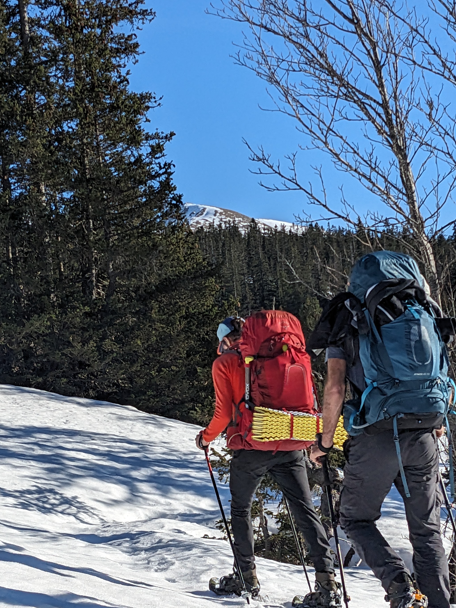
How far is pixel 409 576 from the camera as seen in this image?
9.67ft

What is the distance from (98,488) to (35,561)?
4.33 m

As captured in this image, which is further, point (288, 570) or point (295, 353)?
point (288, 570)

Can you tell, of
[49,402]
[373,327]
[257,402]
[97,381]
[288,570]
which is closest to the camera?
[373,327]

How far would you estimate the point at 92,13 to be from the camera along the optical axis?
20.7m

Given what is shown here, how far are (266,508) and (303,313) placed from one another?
4566 cm

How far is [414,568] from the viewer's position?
295 centimetres

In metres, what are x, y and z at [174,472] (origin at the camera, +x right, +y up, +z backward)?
(-0.91, -2.87, -10.40)

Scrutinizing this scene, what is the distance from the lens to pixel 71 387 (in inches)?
731

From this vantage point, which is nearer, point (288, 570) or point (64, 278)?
point (288, 570)

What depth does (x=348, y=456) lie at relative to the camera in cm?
309

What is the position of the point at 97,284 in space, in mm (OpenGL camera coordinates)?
(-4226, 614, -19813)

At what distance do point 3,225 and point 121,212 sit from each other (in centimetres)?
357

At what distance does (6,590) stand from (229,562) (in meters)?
2.34

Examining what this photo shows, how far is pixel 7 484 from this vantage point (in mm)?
8466

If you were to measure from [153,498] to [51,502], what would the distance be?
1592 mm

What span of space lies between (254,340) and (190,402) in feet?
50.8

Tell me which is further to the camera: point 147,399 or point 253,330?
point 147,399

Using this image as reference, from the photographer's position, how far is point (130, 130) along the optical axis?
1883cm

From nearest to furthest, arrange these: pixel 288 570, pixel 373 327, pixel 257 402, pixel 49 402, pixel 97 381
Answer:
pixel 373 327 < pixel 257 402 < pixel 288 570 < pixel 49 402 < pixel 97 381

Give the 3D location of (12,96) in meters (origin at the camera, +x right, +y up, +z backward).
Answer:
(-7.21, 6.94, -20.67)

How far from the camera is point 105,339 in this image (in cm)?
1893

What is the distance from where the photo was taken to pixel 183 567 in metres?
5.37
